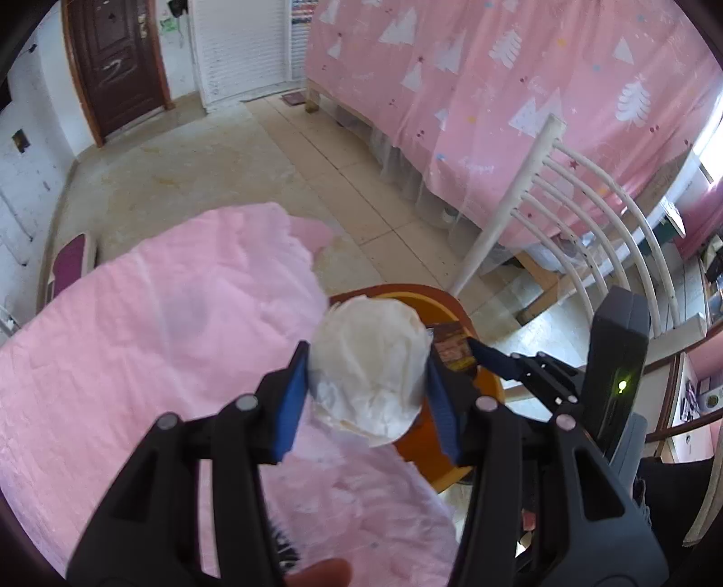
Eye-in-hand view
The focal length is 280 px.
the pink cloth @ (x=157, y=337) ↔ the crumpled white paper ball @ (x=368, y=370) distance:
159 mm
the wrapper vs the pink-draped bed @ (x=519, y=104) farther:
the pink-draped bed
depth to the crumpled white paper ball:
100 mm
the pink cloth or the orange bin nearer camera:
the pink cloth
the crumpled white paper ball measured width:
47 mm
